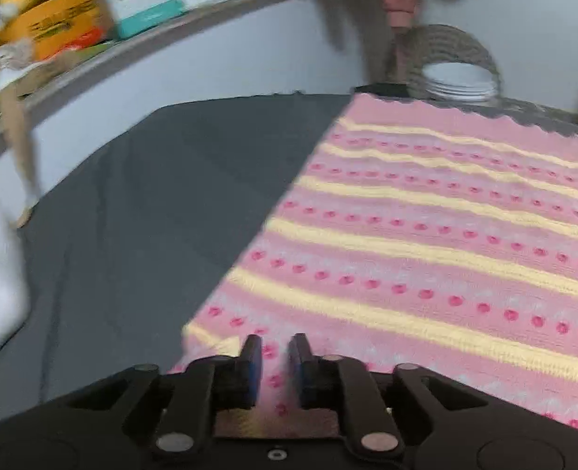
Could you check if the point at x=454, y=115 is closer to the camera than 0.42 meters? True or false? true
Tell me if the point at x=460, y=4 is beyond 2 meters from the camera. True or false? false
Could you estimate how far the point at x=242, y=32 is from the camera in m? Number only. 0.766
What's the spatial distance between the point at x=53, y=182 and the point at x=63, y=86 in m? Number only. 0.159
What distance separates the point at x=23, y=154 from the camera in m? Number only. 0.398
For this image, determine the depth of the point at x=119, y=150. Answer in m. Number only. 0.472
camera to the point at x=53, y=182 distance pls
Answer in m. Number only. 0.464
